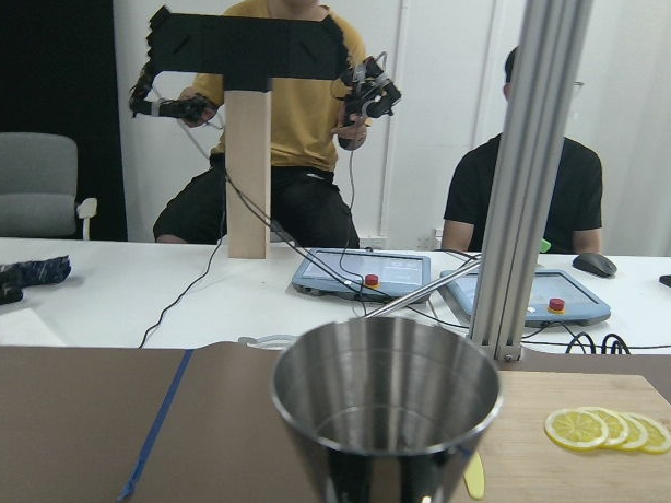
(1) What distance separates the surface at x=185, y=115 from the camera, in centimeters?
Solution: I'd estimate 136.8 centimeters.
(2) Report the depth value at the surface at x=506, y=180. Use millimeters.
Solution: Roughly 579 millimeters.
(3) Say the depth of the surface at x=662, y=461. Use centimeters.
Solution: Approximately 47.5 centimeters.
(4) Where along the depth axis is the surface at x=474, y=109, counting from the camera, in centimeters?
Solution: 245.5 centimeters, roughly.
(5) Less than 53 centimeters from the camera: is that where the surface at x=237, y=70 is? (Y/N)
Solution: N.
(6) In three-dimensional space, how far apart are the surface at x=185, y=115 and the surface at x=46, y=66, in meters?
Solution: Roughly 1.195 meters in a straight line.
